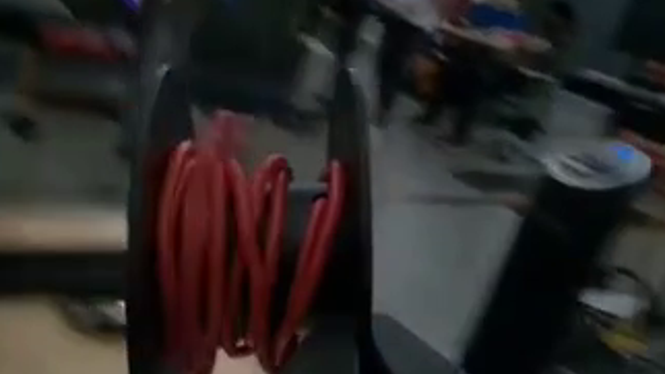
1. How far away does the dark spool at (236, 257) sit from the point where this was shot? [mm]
119
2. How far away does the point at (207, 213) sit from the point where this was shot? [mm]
120
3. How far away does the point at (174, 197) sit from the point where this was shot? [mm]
121
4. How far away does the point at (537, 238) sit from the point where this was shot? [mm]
967
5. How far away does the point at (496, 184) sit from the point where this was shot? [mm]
4648
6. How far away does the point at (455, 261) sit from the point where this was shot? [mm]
3200
